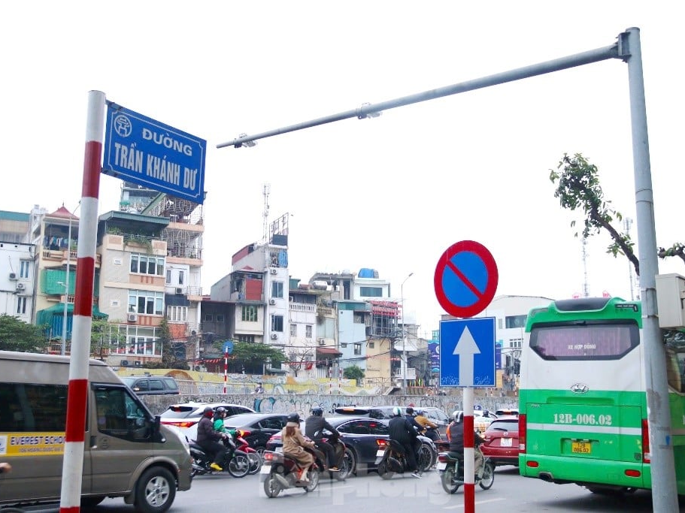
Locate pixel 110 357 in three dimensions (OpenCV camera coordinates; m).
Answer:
(-16.04, 6.98, 49.88)

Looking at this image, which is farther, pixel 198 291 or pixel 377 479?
pixel 198 291

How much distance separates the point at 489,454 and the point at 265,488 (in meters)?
7.06

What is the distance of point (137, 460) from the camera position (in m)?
10.3

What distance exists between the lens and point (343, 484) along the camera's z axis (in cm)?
1518

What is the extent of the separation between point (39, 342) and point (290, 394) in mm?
18030

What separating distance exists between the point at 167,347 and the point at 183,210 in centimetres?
1254

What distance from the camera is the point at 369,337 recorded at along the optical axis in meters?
71.2

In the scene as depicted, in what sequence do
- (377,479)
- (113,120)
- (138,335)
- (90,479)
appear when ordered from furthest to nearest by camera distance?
(138,335) > (377,479) > (90,479) > (113,120)

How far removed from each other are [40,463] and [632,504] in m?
9.67

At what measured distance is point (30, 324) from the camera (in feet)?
149

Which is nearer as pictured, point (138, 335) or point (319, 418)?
point (319, 418)

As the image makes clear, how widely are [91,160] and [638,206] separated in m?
5.91

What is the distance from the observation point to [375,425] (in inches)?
703

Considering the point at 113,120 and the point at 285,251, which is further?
the point at 285,251

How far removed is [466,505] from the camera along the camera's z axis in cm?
555

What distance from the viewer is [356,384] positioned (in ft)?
196

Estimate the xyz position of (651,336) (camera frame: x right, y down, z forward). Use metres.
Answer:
(3.34, 0.87, 7.72)

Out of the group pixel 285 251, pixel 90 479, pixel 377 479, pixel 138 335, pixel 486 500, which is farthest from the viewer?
pixel 285 251

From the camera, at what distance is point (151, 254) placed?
53.1 m

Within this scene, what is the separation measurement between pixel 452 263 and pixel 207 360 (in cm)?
4975

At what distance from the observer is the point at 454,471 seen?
13604 millimetres

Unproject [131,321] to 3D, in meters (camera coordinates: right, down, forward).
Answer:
(-15.24, 4.72, 51.94)
